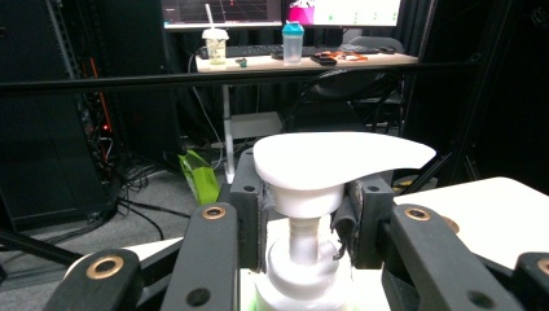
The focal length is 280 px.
What's the distance to the spot at column 315, row 113 from the camera position?
A: 100 cm
B: 144 cm
B
What's the distance to the spot at column 333, row 92 from the camera position?
A: 117 cm
B: 256 cm
C: 53 cm
A
What's the distance to the spot at column 279, row 205 from the camera position?
A: 9 cm
B: 3 cm
C: 5 cm
D: 16 cm
A
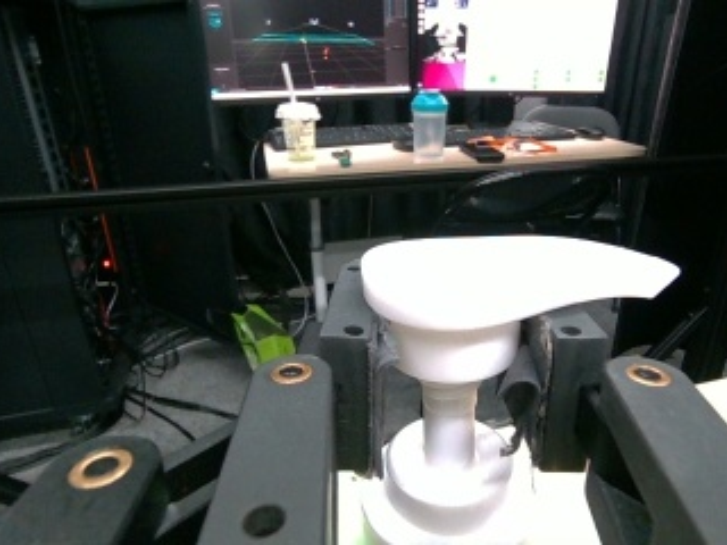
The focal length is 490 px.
What's the distance to the spot at column 555, row 48 from the camera position?
A: 65 cm
B: 142 cm
C: 29 cm
B
What's the distance to the spot at column 212, row 48 from the camera position?
A: 262 cm
B: 132 cm
C: 66 cm
B
What's the distance to the spot at column 221, row 314 from the camera position?
A: 21 cm
B: 80 cm
C: 156 cm
D: 41 cm
C
